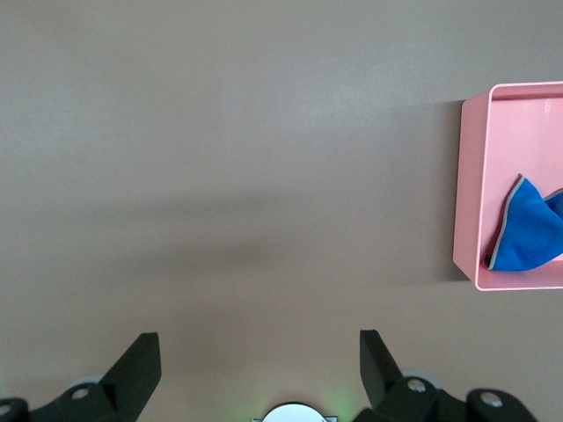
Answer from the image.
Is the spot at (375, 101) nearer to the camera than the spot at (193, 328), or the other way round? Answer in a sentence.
In the comparison between the spot at (193, 328) and the spot at (375, 101), the closer to the camera is the spot at (375, 101).

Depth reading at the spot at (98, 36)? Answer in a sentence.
The range from the camera to the spot at (98, 36) is 584 mm.

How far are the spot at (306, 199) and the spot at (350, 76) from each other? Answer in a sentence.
From the spot at (306, 199) to the spot at (350, 76) it is 228 mm.

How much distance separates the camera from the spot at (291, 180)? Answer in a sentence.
The estimated depth of the spot at (291, 180) from the camera is 626 mm.

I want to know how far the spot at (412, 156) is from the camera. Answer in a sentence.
From where the picture was taken, the spot at (412, 156) is about 610 mm away.

